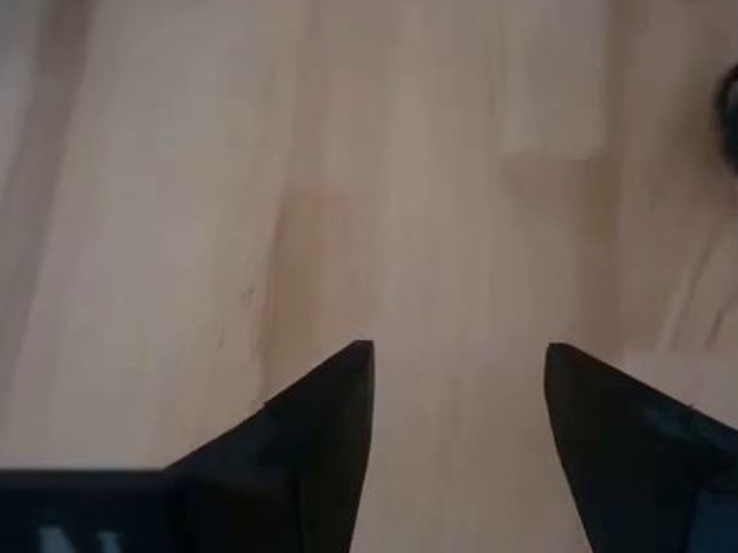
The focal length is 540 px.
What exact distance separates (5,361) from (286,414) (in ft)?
0.751

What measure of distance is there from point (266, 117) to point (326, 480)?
20.8 centimetres

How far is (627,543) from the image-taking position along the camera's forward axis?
2.82 inches

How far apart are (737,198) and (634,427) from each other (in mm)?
178

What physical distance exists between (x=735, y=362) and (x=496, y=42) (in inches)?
6.48

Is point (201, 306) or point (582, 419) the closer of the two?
point (582, 419)

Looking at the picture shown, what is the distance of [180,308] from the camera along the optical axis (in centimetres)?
23.7

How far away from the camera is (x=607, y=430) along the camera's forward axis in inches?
3.01

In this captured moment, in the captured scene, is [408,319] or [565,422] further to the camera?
[408,319]

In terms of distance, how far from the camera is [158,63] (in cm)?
26.7

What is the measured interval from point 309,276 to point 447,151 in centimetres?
7.9

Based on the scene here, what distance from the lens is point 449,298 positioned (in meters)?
0.214

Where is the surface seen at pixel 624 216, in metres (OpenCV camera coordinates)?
(0.102, -0.024, 0.206)

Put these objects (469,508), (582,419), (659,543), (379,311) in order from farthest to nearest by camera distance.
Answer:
(379,311) → (469,508) → (582,419) → (659,543)

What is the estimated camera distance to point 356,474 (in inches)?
3.56

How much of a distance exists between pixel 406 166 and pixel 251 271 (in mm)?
79

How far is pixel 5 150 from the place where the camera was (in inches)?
10.78

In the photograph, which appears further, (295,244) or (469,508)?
(295,244)

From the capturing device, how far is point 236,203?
0.242 meters

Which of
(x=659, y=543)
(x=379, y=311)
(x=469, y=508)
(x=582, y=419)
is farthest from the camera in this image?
(x=379, y=311)

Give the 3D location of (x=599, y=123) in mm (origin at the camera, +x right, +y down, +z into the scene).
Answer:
(96, -64, 216)

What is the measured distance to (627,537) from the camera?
0.234 ft

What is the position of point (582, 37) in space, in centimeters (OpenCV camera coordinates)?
(9.3, -10.4, 22.6)
